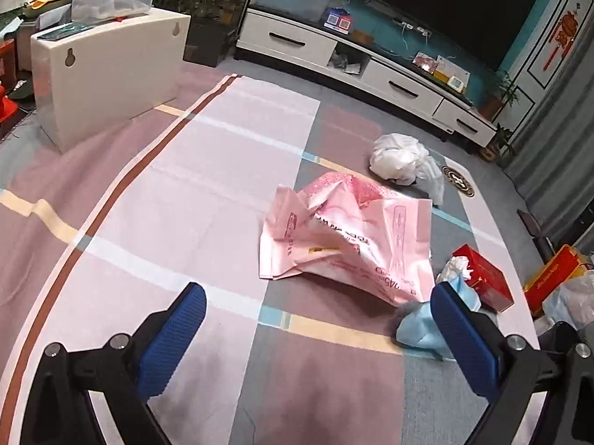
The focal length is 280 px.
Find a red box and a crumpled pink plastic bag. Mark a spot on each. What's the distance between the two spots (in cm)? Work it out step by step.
Red box: at (485, 273), depth ≈ 25.4 cm
Crumpled pink plastic bag: at (350, 238), depth ≈ 18.2 cm
Difference across the image ≈ 16.9 cm
Depth difference = 25.4 - 18.2 = 7.2 cm
Total distance = sqrt(difference across the image^2 + depth difference^2) = sqrt(16.9^2 + 7.2^2) = 18.4 cm
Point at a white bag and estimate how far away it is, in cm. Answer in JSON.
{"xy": [399, 159], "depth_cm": 32.8}
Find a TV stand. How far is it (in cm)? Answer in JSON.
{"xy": [373, 68], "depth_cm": 158.5}
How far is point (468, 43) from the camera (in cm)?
156.2
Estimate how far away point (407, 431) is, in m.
0.149
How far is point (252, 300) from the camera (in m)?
0.186
